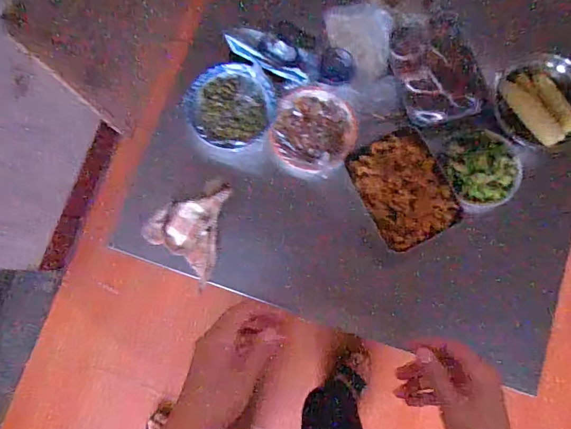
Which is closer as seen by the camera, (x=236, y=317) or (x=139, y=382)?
(x=236, y=317)

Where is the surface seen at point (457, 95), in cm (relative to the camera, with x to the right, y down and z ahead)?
(40.0, -27.8, 98.6)

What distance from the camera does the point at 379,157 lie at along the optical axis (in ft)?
3.161

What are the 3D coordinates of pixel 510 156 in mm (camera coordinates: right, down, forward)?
(494, -127, 926)

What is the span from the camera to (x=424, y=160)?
37.64 inches

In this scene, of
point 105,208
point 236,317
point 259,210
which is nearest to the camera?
point 236,317

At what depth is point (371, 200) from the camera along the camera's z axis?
0.950 meters

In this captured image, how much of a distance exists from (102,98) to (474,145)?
810mm

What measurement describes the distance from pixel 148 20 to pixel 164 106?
0.584ft

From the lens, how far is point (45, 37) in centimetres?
74.8

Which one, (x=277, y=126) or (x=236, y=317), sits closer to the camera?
(x=236, y=317)

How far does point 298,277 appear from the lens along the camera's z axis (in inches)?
37.78

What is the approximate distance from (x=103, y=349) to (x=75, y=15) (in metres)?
0.661

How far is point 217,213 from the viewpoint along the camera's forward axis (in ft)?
3.053

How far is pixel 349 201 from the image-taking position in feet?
3.141

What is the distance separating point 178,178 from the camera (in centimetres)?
93.4

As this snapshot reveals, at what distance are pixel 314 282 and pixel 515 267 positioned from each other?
423mm

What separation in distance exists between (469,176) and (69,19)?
86.9cm

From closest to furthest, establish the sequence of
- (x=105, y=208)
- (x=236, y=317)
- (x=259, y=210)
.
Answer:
(x=236, y=317), (x=105, y=208), (x=259, y=210)

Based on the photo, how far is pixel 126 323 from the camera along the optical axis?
907 millimetres

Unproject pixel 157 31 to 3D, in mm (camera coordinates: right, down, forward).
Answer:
(-279, -398, 921)

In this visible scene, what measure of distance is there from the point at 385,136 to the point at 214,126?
1.289 feet

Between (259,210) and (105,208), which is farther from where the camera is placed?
(259,210)
